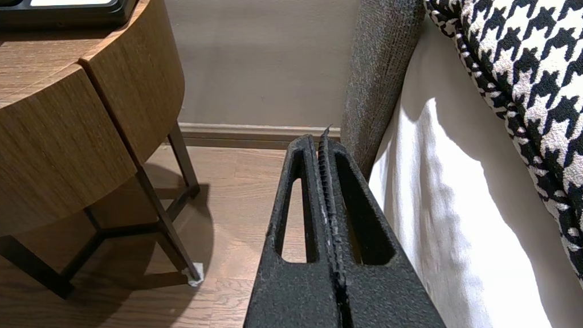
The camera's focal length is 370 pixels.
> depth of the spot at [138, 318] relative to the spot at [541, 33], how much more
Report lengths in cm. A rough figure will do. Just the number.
56
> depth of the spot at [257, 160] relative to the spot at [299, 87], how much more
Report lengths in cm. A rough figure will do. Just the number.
16
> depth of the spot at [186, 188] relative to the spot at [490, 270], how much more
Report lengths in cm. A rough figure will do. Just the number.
68
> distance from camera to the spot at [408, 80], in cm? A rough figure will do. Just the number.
43
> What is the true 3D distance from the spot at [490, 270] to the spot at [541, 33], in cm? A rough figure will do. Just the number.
15
